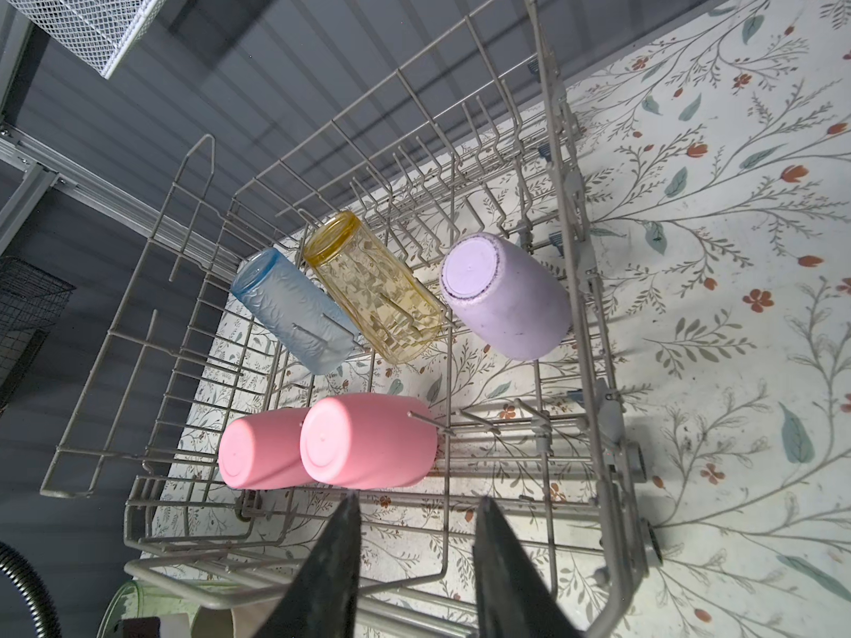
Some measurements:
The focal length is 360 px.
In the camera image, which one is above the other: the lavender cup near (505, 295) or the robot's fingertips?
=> the lavender cup near (505, 295)
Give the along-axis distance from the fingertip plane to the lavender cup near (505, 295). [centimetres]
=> 15.4 cm
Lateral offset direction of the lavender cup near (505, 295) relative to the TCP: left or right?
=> right
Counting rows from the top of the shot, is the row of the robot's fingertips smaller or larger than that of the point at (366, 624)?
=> smaller
